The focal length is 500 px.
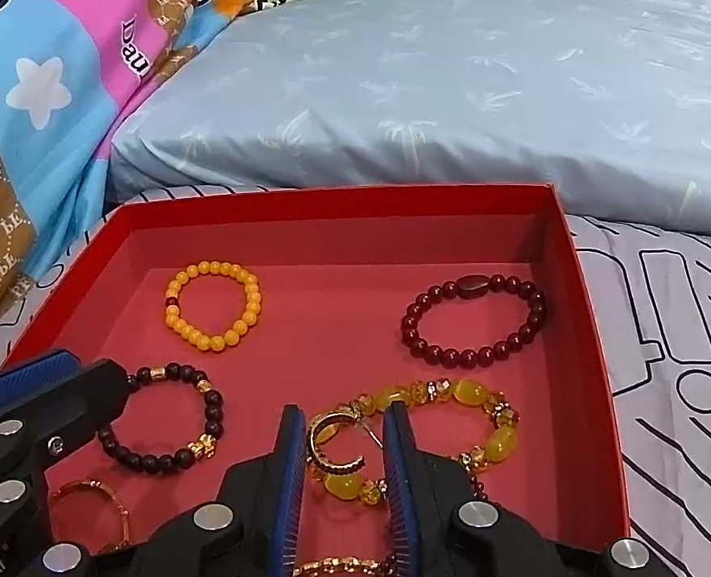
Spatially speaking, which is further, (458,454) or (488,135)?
(488,135)

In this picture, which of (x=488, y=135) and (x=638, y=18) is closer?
(x=488, y=135)

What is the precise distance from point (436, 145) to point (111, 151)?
0.284 meters

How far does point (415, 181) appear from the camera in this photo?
0.309 m

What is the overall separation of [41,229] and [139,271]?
126 millimetres

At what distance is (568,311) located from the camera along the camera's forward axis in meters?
0.185

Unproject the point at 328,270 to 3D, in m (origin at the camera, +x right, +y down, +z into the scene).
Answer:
(-0.015, -0.010, 0.269)

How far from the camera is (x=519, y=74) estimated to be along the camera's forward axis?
1.199 feet

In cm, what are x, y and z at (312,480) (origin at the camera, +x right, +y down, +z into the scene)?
(-1.6, 7.3, 18.0)

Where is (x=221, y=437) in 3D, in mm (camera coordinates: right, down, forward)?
(-57, 63, 201)

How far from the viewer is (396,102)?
1.118 ft

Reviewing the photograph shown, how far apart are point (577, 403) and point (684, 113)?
279 millimetres

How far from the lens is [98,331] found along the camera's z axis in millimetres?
249

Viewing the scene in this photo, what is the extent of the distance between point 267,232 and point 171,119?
20.1 cm

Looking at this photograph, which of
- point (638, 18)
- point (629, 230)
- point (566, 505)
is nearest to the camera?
point (566, 505)

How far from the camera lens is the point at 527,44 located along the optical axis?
0.424 meters

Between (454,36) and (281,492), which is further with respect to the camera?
(454,36)

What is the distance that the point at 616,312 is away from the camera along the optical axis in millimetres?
219

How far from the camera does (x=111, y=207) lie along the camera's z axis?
0.414 m

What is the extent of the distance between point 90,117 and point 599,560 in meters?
0.455

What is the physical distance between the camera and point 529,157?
277 millimetres

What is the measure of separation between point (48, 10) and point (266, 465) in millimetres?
445

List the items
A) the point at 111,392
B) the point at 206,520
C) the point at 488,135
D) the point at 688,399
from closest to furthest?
the point at 206,520 → the point at 111,392 → the point at 688,399 → the point at 488,135
